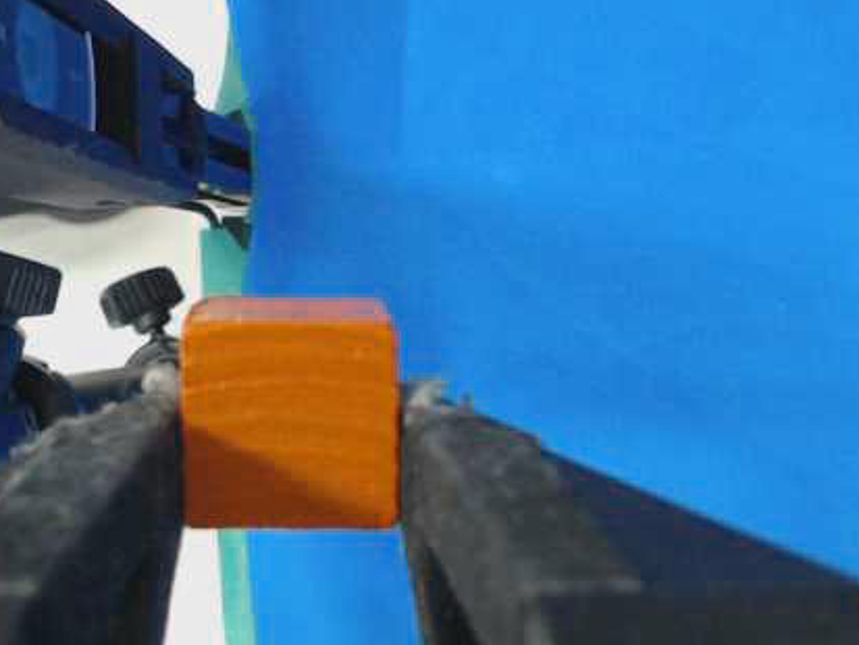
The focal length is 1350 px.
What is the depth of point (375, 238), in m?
0.41
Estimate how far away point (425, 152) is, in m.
0.41
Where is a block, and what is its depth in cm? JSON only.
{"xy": [292, 383], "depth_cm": 15.1}
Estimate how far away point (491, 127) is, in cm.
41.0
